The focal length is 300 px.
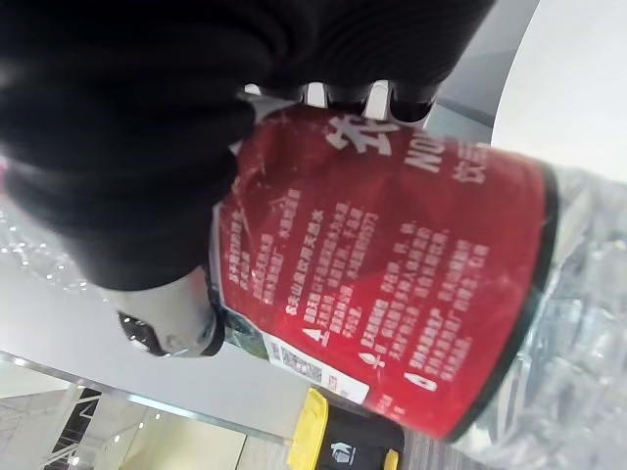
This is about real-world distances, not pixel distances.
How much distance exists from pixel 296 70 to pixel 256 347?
3.05 inches

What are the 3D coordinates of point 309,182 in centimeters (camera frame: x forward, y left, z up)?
(7.2, -0.1, 1.5)

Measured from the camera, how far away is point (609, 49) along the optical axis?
0.240 metres

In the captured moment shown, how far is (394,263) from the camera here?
0.070 metres

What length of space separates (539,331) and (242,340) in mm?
79

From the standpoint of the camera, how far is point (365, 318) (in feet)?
0.241

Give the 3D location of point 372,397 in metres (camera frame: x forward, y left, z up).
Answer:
(0.082, -0.019, -0.042)

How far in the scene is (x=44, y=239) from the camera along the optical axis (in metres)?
0.096

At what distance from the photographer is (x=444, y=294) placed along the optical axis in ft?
0.226

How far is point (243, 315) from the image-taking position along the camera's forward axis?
8.6 centimetres

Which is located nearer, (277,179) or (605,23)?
(277,179)

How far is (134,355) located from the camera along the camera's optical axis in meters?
1.389

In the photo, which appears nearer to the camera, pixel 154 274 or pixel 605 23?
pixel 154 274

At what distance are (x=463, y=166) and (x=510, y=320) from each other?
0.038m

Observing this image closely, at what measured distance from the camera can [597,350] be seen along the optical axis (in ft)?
0.210

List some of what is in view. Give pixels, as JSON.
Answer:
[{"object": "clear plastic bottle", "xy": [392, 274]}, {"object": "yellow-lidded trash can", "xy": [338, 445]}]

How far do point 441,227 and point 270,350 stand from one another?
0.060 metres

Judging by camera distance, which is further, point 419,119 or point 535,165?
point 419,119
